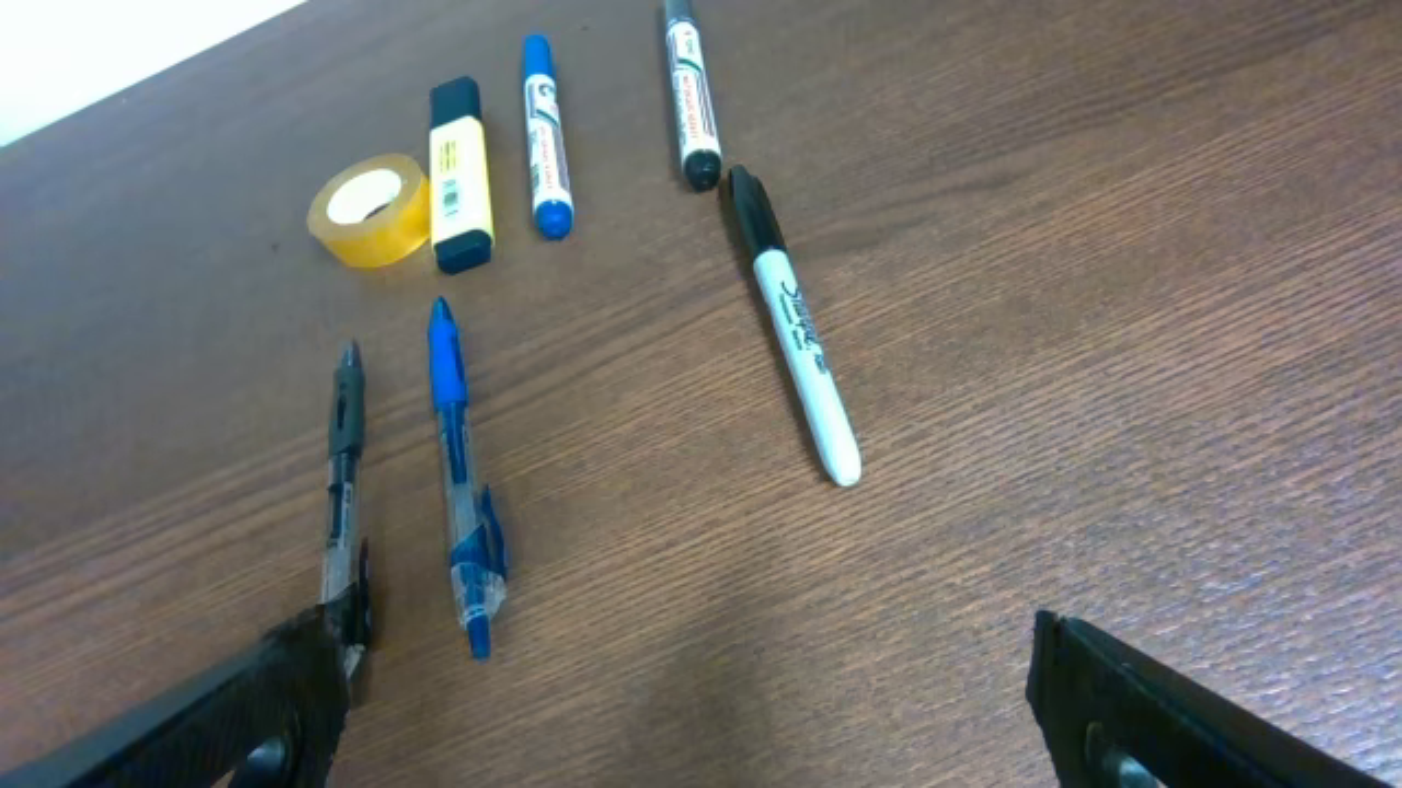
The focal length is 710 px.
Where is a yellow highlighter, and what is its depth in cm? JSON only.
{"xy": [461, 219], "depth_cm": 29.1}
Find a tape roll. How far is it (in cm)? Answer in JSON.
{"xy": [366, 217], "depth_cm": 30.9}
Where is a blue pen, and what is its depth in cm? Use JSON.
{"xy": [474, 532], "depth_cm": 21.8}
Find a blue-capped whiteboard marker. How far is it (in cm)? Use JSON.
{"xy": [553, 204], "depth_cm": 28.4}
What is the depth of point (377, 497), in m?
0.245
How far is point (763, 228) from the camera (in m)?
0.250
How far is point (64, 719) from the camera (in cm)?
23.2
